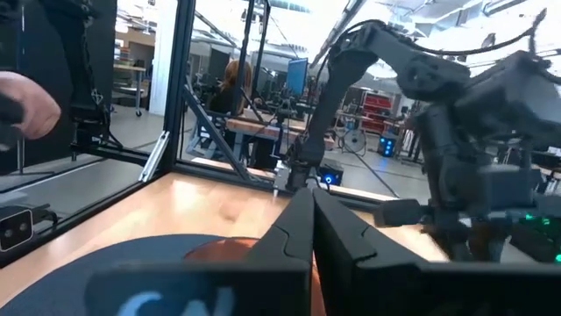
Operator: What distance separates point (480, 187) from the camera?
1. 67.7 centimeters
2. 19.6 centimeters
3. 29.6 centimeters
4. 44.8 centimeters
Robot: 3. 29.6 centimeters
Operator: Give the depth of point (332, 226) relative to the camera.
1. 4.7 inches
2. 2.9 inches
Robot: 2. 2.9 inches
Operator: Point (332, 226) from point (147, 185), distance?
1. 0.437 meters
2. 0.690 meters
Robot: 2. 0.690 meters
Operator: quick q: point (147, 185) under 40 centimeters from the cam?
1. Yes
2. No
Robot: 2. No
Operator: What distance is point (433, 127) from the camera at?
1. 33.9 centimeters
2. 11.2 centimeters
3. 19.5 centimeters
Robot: 1. 33.9 centimeters
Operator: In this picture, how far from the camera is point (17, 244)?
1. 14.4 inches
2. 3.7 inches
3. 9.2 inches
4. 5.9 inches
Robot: 1. 14.4 inches
